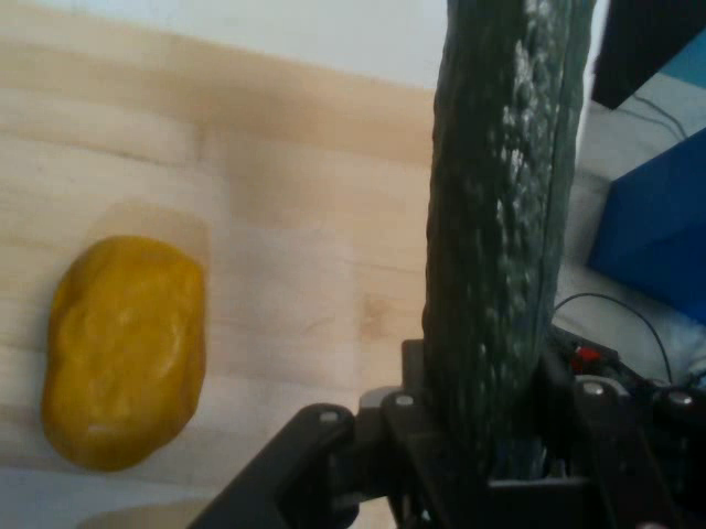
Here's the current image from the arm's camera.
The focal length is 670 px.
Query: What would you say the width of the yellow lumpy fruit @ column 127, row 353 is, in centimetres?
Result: Approximately 6.1 centimetres
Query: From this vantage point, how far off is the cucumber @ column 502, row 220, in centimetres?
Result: Approximately 13.9 centimetres
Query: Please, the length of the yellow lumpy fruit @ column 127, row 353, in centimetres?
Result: Approximately 9.4 centimetres
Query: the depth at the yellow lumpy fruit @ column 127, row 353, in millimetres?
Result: Approximately 256 millimetres
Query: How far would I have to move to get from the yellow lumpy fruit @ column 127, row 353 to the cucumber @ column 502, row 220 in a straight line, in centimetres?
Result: Approximately 17.2 centimetres
